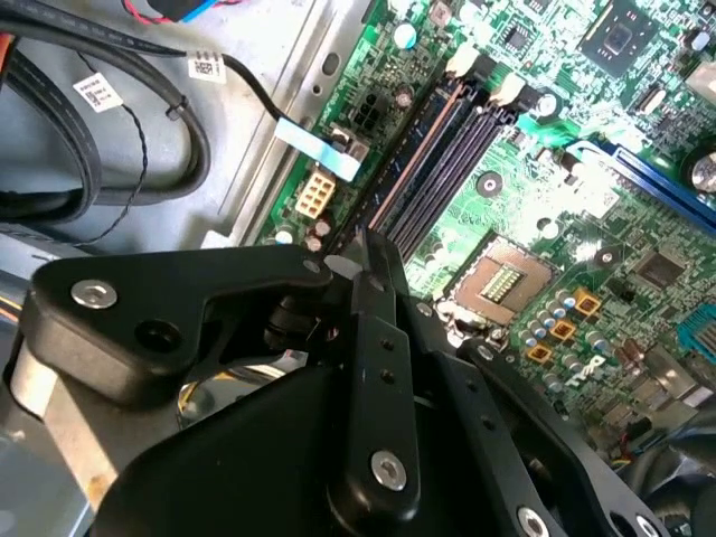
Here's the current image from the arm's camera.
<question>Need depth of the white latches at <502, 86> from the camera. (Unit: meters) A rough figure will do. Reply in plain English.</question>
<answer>The camera is 0.16 m from the white latches at <502, 86>.</answer>
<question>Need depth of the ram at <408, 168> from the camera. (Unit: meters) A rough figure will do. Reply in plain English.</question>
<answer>The camera is 0.16 m from the ram at <408, 168>.</answer>
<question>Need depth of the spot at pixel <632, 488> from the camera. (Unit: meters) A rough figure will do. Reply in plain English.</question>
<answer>The camera is 0.22 m from the spot at pixel <632, 488>.</answer>
